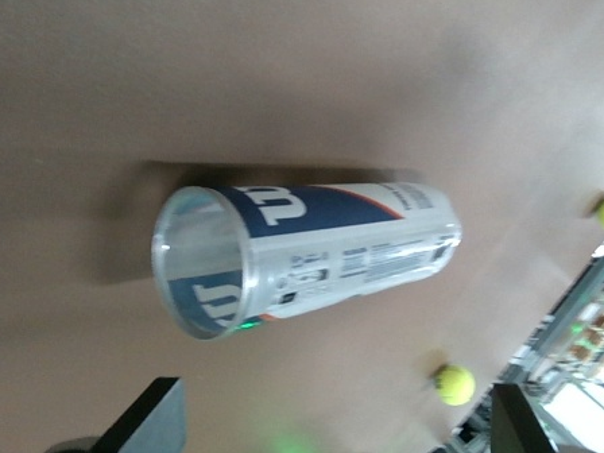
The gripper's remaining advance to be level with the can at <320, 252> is 10.6 cm.
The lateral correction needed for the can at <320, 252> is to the left.
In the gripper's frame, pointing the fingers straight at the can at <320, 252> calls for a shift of 1.6 cm left and 3.3 cm up.
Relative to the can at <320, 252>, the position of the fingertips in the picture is lower.
